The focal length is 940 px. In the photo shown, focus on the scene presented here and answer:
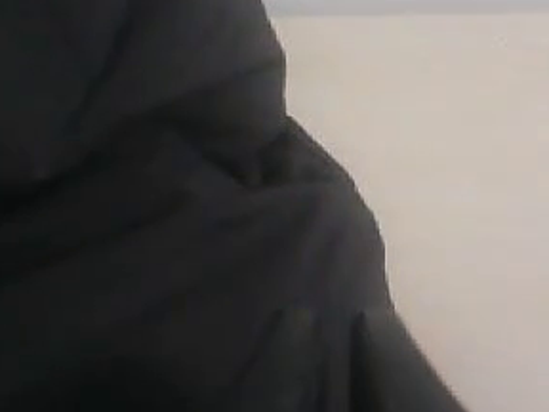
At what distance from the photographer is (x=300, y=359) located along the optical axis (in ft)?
0.329

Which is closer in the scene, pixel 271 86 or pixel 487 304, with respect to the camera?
pixel 271 86

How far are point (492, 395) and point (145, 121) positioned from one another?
251 millimetres

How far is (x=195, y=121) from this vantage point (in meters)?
0.176

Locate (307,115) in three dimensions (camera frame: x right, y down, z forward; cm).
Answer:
(2.0, -5.5, 56.9)

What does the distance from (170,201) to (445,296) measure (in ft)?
0.924

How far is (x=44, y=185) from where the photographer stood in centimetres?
14.9

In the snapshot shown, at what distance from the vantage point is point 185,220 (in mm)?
159

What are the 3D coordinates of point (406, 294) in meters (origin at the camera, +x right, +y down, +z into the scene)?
(0.060, 0.040, 0.425)

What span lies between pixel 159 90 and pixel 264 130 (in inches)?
1.55

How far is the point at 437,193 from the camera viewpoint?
0.489 m

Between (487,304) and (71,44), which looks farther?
(487,304)

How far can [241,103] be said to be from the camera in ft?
0.614

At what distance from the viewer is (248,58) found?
0.629 ft

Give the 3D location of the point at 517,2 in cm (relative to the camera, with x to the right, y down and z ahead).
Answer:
(17.3, -14.4, 65.1)

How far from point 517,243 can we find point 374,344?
1.179ft

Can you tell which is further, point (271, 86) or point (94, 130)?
point (271, 86)

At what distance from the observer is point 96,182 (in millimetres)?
153

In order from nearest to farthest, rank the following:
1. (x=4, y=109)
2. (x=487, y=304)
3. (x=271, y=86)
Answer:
(x=4, y=109) → (x=271, y=86) → (x=487, y=304)

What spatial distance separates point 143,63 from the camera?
16.3 centimetres

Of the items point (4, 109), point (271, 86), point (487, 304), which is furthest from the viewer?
point (487, 304)

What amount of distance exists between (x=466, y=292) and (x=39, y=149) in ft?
1.011
